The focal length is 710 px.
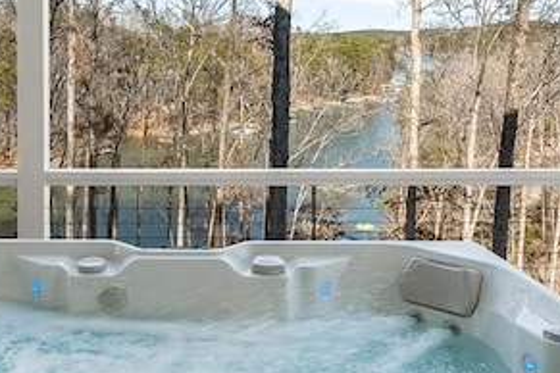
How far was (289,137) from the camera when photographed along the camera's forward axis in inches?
181

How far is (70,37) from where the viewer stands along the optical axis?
166 inches

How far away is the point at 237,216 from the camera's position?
4.75 meters

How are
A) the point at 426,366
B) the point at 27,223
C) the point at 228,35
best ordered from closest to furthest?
the point at 426,366 → the point at 27,223 → the point at 228,35

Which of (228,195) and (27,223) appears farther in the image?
(228,195)

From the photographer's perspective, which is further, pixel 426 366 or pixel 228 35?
pixel 228 35

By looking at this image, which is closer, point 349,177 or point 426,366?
point 426,366

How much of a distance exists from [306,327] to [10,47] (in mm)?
2985

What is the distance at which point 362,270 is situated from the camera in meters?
2.30

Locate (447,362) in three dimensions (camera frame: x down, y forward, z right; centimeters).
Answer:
(45, 198, 43)

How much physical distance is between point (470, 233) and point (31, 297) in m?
3.34

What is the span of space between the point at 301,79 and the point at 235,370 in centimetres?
289

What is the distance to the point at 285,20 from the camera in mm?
4410

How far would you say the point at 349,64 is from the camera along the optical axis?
14.9 feet

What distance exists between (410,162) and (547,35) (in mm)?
1152

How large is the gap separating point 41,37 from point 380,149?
8.87 ft

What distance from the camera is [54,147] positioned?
438cm

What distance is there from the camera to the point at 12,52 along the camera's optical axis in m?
4.21

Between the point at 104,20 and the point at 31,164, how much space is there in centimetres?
191

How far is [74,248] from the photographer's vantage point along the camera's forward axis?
2302mm

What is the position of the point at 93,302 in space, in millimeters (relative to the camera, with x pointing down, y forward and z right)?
(355, 2198, -579)

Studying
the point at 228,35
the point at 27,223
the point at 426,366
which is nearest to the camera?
the point at 426,366

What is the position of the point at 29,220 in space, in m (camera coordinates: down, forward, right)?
(0.12, 2.60, -0.94)
